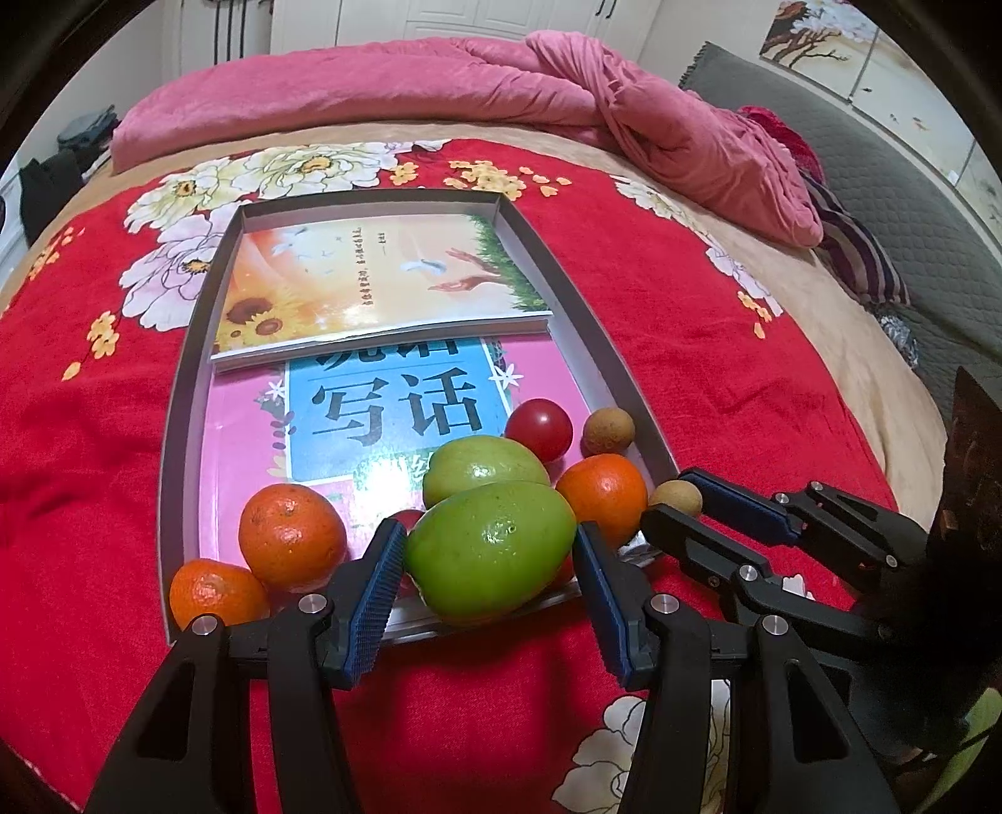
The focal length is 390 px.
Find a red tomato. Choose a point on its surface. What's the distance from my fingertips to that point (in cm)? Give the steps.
Where the fingertips would meet: pixel (492, 529), depth: about 13.1 cm
Red tomato: pixel (540, 425), depth: about 17.1 cm
Ahead = object depth - fingertip depth = 17.1 - 13.1 = 4.0 cm
Right of the fingertips: about 2.1 cm
Down from the fingertips: about -3.6 cm
Straight-line distance = sqrt(ahead^2 + right^2 + down^2) = sqrt(4.0^2 + 2.1^2 + (-3.6)^2) = 5.8 cm
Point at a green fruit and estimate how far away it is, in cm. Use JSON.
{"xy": [492, 543], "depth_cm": 9.9}
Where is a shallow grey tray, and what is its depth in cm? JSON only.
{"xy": [603, 380], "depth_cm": 21.5}
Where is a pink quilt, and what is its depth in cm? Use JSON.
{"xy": [600, 114], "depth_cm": 54.3}
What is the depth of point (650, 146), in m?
0.487
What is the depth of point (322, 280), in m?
0.214
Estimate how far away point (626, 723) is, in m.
0.131
